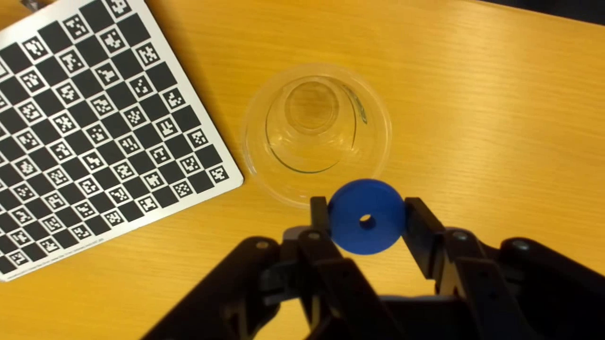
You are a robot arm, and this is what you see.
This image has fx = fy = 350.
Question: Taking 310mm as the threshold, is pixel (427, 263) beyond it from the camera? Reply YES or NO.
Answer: NO

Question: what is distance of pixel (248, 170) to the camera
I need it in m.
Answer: Roughly 0.333m

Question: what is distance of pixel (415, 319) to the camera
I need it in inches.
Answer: Roughly 3.5in

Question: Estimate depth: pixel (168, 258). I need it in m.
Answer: Roughly 0.378m

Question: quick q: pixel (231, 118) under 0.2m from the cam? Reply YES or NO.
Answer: NO

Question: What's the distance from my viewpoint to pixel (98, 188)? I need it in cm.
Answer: Roughly 33.6cm

